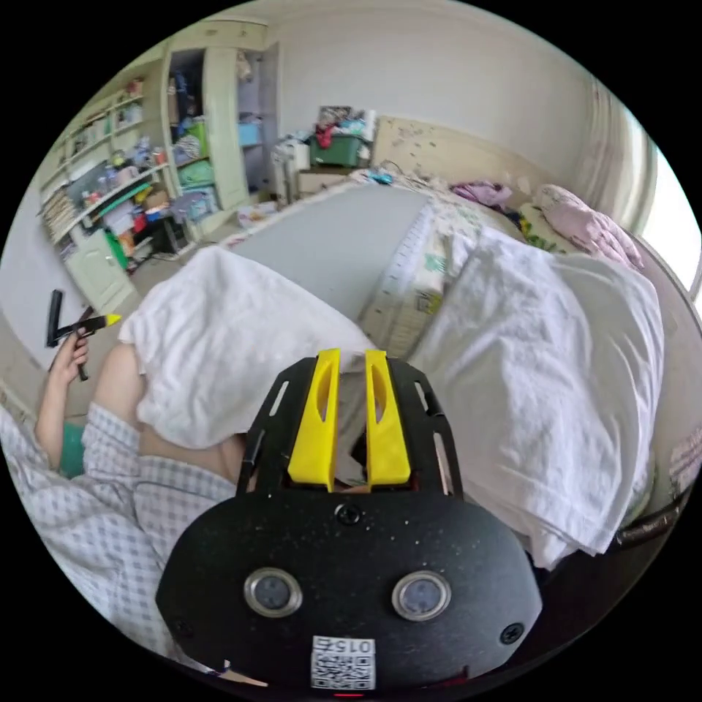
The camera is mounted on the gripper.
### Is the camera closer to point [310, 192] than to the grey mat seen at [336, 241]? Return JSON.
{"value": false}

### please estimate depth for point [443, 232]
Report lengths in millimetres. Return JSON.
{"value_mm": 719}

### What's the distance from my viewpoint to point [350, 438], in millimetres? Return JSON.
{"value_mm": 275}

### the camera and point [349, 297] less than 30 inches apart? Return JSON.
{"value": true}

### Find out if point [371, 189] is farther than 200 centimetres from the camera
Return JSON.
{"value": false}

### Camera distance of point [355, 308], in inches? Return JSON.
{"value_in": 15.9}

